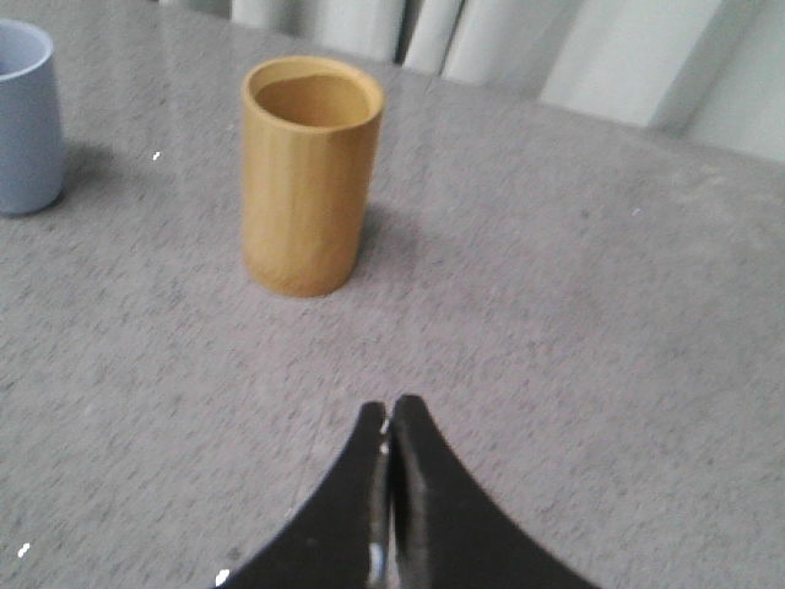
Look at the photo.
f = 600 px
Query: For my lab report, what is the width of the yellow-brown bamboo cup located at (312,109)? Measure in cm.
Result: around 7.5 cm
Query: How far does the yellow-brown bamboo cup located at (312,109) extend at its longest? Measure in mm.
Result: around 149 mm
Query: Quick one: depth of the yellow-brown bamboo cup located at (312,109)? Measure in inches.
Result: around 15.2 in
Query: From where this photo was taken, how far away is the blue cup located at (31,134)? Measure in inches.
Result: around 14.7 in
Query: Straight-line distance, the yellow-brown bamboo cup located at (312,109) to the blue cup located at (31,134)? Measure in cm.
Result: around 17.2 cm
